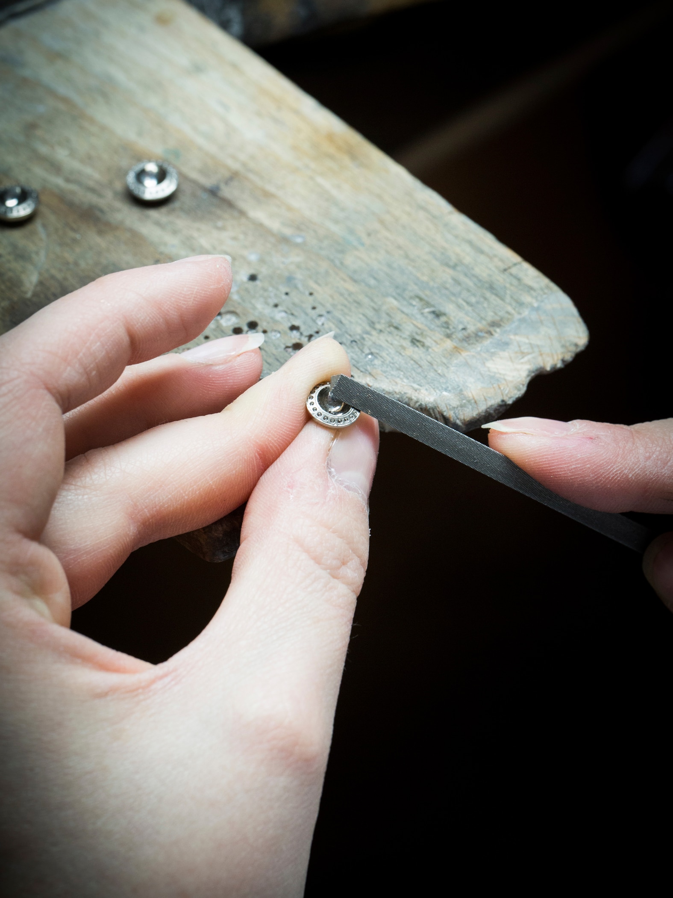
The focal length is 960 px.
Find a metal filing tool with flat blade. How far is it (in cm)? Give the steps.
Position in the image: (481, 461)
Edge pixels: (330, 382), (645, 544)
Apparent span = sqrt((645 - 330)^2 + (544 - 382)^2) = 354 px
Real span ≈ 5.7 cm
Depth = focal length * real span / apparent span = 960 * 5.7 / 354 = 15.5 cm
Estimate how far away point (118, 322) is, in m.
0.137
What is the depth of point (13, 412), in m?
0.124
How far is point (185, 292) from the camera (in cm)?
14.4
